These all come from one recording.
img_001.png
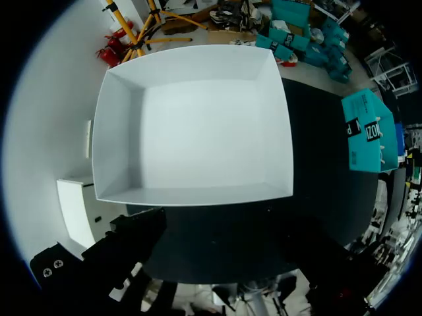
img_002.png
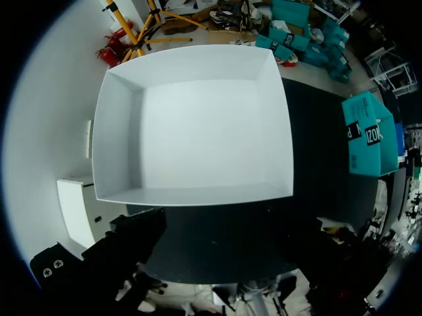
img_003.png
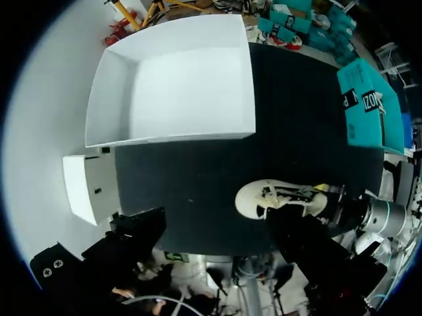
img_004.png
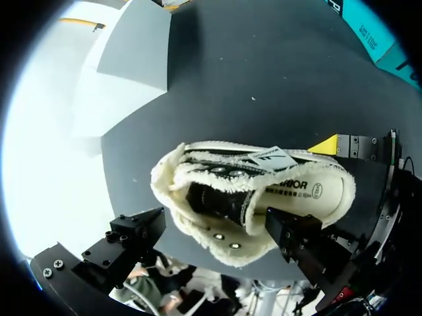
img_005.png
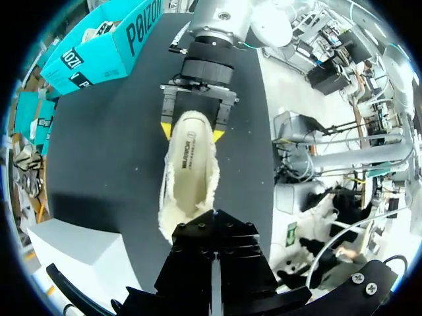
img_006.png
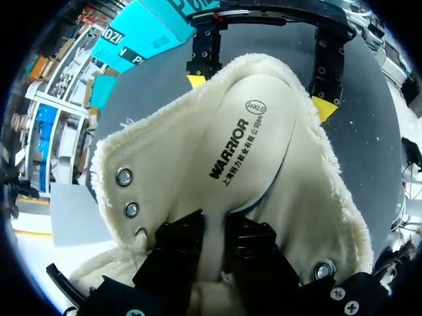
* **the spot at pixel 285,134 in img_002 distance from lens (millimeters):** 219
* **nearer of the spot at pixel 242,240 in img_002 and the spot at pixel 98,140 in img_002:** spot at pixel 98,140 in img_002
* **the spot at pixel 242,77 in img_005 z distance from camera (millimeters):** 338
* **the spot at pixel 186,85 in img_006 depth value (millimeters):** 173
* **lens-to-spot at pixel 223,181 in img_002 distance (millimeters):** 345
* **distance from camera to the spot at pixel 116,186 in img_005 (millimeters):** 240
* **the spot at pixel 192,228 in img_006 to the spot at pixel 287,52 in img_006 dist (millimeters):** 215
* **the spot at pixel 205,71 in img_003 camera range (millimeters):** 326
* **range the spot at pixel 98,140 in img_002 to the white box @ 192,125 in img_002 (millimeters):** 232
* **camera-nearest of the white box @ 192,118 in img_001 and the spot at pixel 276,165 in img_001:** spot at pixel 276,165 in img_001
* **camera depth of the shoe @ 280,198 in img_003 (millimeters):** 275
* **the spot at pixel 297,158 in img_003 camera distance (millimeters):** 334
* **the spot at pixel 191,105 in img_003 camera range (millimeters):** 340
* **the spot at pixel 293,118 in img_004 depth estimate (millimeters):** 147
